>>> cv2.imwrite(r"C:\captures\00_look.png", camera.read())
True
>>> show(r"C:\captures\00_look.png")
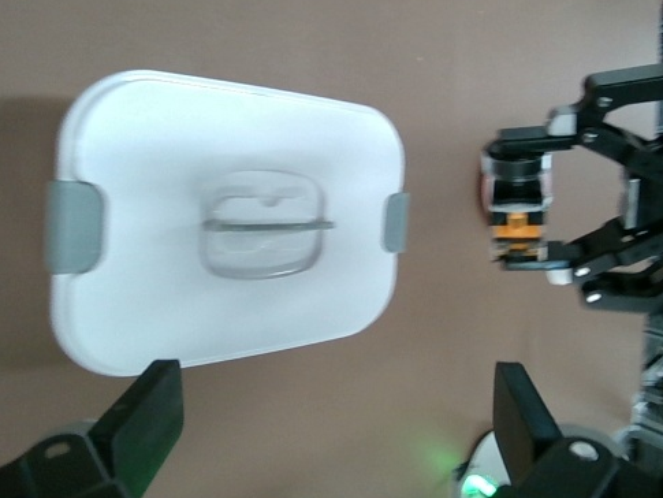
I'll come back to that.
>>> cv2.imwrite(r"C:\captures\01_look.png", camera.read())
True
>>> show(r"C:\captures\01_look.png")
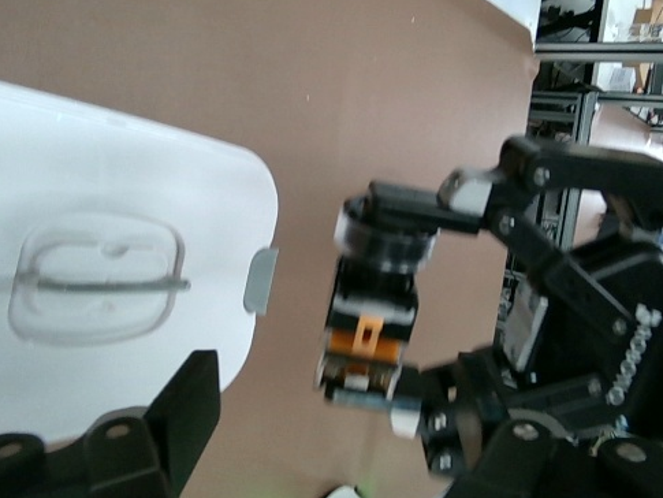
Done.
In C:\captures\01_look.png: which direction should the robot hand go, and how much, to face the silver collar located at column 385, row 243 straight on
1.5 cm right / 4.2 cm up
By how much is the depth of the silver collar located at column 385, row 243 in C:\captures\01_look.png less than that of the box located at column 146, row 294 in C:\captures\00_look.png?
22.5 cm
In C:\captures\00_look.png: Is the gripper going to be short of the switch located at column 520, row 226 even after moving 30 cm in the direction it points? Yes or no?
No
